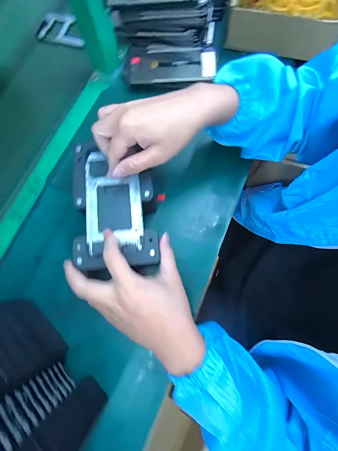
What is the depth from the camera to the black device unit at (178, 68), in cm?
41.1
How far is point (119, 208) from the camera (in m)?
0.31
